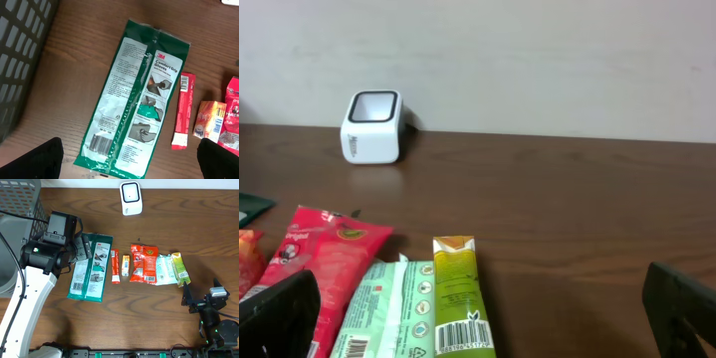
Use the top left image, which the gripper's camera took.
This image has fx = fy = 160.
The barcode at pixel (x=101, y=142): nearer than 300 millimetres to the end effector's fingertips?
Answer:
yes
